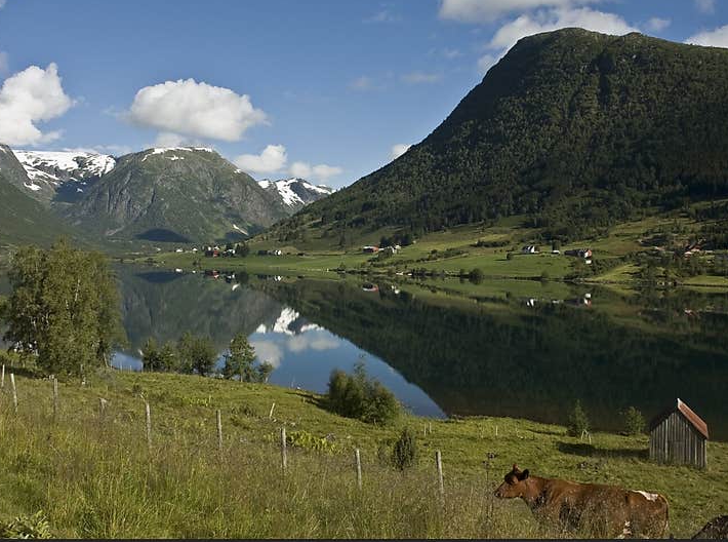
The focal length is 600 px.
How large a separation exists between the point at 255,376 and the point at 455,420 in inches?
1210

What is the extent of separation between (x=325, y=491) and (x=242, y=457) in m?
1.82

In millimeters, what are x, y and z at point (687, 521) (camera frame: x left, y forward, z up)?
(-12305, 23574, -9572)

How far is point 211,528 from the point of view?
6.80m

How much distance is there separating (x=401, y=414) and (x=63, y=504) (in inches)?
1883

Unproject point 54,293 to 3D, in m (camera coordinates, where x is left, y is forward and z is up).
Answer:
(22.27, 42.60, -1.61)

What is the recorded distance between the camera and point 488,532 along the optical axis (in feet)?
24.3

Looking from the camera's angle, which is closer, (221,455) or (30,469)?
(30,469)

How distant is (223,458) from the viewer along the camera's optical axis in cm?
937

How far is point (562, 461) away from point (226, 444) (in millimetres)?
31187

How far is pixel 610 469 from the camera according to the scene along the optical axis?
118 ft

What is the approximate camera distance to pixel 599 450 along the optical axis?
140ft

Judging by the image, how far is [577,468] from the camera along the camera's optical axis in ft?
117

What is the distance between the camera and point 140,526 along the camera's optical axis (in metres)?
6.58

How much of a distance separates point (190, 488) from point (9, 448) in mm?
2967

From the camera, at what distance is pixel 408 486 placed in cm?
939

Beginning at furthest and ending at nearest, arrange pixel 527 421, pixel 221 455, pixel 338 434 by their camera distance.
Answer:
pixel 527 421
pixel 338 434
pixel 221 455

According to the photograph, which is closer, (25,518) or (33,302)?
(25,518)

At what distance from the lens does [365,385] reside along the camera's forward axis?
5277 cm

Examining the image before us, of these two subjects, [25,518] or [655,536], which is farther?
[655,536]

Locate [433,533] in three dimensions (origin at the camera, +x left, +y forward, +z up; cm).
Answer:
(-82, 723, -313)

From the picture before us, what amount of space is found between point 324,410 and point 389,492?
4464 cm
